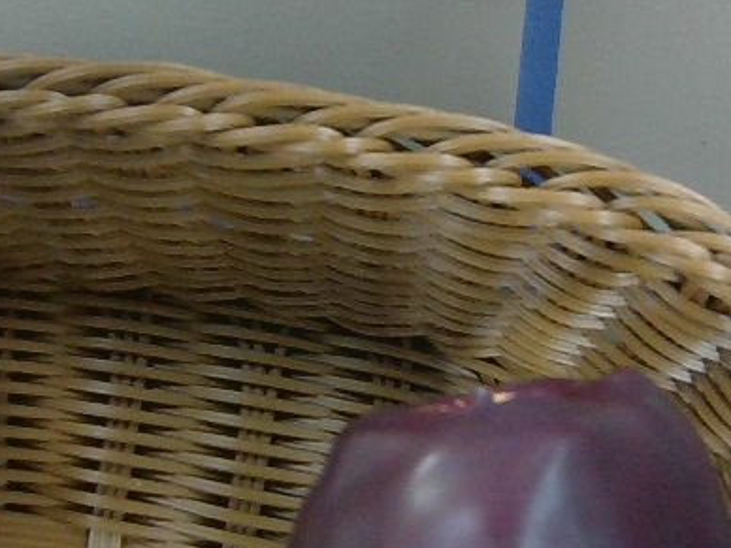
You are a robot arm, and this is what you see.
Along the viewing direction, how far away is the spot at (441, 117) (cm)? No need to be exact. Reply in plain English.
Maybe 17 centimeters.
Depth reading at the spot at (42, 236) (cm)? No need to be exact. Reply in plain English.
Estimated at 21 centimeters.
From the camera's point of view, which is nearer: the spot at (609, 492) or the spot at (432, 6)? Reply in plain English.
Looks like the spot at (609, 492).
